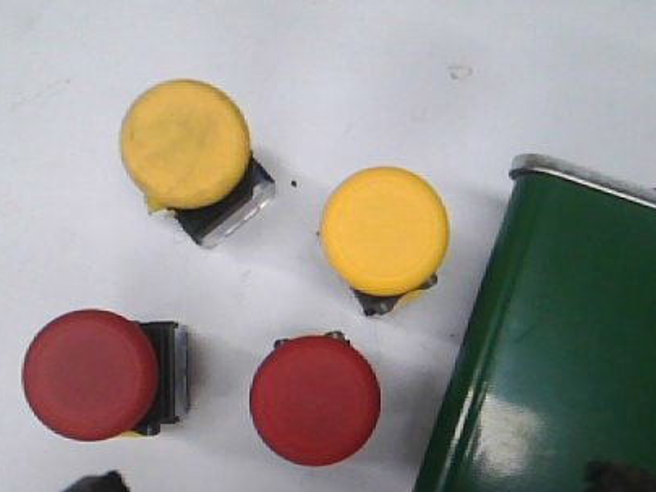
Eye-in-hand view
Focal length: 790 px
What's the grasp width for the red button seen at x=89, y=366 (millimetres)? Number only.
37
What's the grasp width for the yellow button seen at x=183, y=131 (millimetres)? Number only.
37
At what distance from the camera does the yellow button seen at x=183, y=131 appear (millimetres)? Number only.
234
Estimate the real-world distance between the yellow button seen at x=183, y=131 and the red button seen at x=89, y=366. (Unit: millimetres) Number only.
74
I'd like the distance from the camera to the red button seen at x=89, y=366. (Unit: millimetres) Number only.
229
